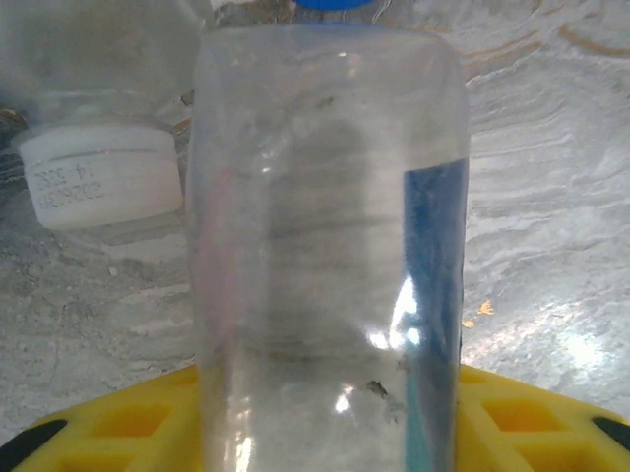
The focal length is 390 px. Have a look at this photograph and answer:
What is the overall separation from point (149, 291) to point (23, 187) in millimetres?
49

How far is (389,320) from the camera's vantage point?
0.208 ft

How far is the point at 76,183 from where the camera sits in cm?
7.4

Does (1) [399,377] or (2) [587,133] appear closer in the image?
(1) [399,377]

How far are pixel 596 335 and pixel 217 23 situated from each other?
15.0 cm

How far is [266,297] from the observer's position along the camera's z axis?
63 millimetres

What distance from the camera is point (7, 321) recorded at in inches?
4.65

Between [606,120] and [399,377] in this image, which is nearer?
[399,377]

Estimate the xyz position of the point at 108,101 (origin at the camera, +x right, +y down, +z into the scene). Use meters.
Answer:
(-0.063, -0.040, 0.115)

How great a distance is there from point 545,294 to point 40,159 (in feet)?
0.444

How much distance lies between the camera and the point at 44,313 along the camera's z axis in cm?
11.8

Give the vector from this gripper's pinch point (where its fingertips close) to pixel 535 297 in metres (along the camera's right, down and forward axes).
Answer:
(0.065, -0.016, 0.025)

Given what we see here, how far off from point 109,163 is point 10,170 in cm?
6.8

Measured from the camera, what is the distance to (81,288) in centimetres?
11.8

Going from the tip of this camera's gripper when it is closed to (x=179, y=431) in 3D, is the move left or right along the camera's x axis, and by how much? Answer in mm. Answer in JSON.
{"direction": "left", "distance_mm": 24}

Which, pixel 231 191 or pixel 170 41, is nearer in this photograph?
pixel 231 191

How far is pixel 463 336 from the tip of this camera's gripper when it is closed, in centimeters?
5.1

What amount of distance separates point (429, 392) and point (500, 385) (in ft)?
0.065

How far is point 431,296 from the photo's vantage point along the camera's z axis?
6.4 cm

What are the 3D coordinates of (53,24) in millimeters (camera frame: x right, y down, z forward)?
(-79, -63, 113)

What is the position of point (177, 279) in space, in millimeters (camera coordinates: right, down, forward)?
(-43, 13, 118)

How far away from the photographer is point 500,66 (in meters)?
0.115

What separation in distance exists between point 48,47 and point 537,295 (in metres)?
0.166

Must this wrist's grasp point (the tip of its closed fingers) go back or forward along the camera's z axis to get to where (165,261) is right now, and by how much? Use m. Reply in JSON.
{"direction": "forward", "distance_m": 0.025}

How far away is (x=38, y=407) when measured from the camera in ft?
0.393
